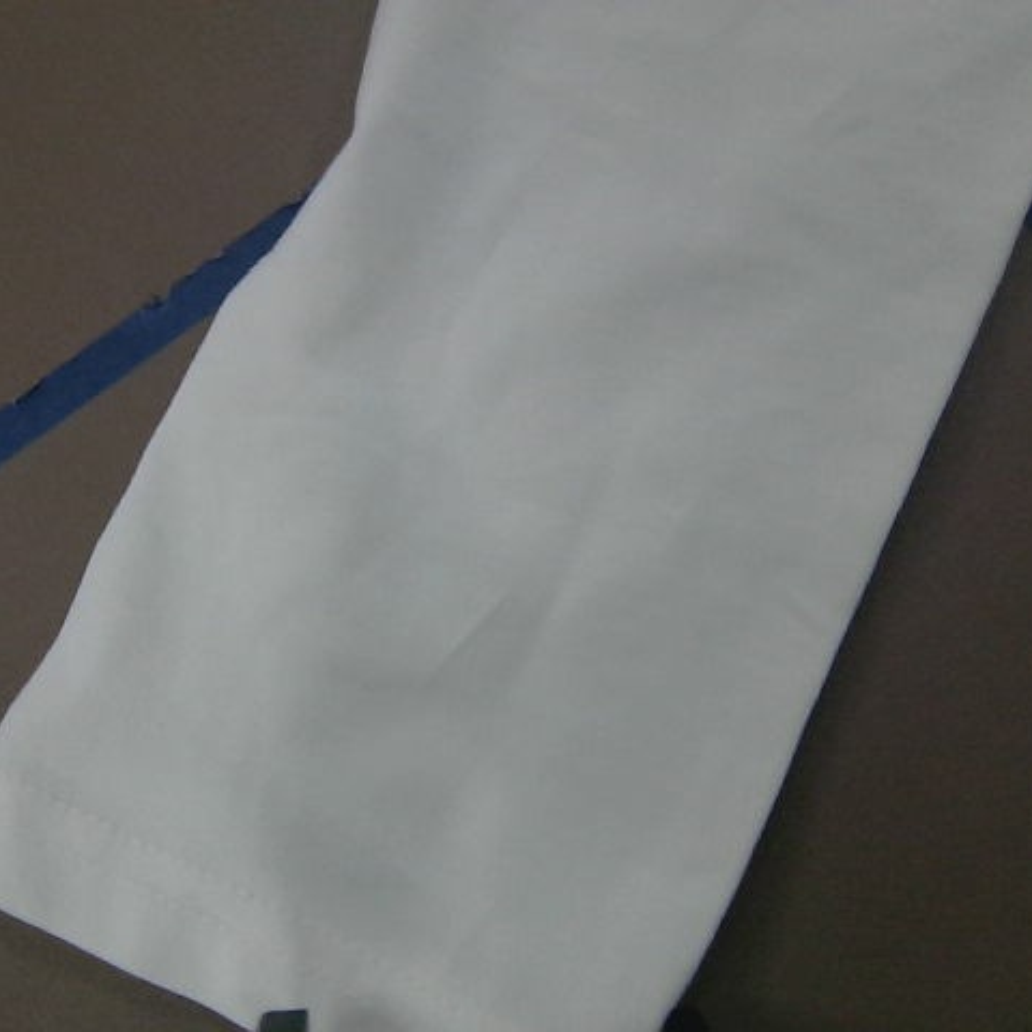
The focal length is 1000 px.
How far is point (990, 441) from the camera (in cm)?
16.4
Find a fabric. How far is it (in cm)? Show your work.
Location: (400, 732)
Edge pixels: (218, 319), (855, 594)
Apparent size = √((855 − 218)² + (594 − 319)²) = 694 px
True size ≈ 12.1 cm
Distance from the camera = focal length × true size ÷ apparent size = 1000 × 12.1 ÷ 694 = 17.4 cm
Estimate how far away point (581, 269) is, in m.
0.180
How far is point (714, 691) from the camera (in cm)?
16.1
